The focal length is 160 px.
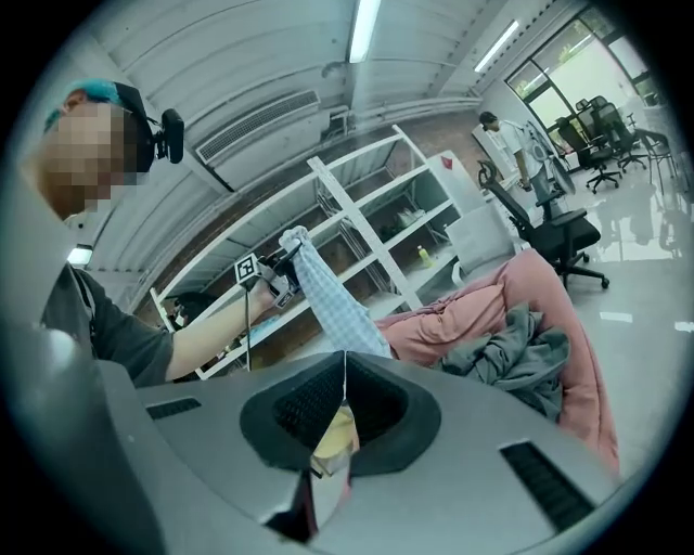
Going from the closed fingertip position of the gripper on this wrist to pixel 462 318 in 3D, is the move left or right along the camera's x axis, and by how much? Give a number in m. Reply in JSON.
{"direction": "right", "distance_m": 0.327}

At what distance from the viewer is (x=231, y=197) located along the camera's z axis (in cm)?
165.0

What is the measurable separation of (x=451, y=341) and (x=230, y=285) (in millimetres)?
2190

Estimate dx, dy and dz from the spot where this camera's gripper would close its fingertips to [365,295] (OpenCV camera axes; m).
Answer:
(0.245, 0.204, 1.886)

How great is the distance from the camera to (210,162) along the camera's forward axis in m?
1.123

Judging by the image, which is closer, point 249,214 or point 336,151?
point 249,214

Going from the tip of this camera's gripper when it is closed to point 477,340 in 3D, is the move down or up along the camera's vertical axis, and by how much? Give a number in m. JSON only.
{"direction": "down", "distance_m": 0.088}

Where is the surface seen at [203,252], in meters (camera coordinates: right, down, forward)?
(-1.220, -0.192, 1.129)

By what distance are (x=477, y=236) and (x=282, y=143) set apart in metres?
2.198

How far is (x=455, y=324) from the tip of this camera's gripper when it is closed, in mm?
435

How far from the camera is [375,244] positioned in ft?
4.312

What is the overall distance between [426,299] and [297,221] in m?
1.774

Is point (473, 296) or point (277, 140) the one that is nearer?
point (473, 296)

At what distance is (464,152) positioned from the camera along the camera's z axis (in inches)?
89.70

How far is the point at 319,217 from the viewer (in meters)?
1.930

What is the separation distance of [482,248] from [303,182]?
1.643 meters

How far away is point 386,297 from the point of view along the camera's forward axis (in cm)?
158.9

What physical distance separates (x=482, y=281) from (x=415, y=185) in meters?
1.823

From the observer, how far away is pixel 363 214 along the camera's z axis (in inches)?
74.41

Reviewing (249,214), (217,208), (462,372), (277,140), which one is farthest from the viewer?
(217,208)

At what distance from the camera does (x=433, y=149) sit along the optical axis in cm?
218.9

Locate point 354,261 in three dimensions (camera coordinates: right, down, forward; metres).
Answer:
(0.090, -0.155, 1.981)

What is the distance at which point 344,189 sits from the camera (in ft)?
6.378

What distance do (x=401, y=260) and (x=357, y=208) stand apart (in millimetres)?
1052

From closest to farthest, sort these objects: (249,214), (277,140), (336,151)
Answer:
1. (249,214)
2. (277,140)
3. (336,151)

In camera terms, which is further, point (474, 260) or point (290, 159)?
point (290, 159)

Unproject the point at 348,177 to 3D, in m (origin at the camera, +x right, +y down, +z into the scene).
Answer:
(0.023, -1.126, 1.734)
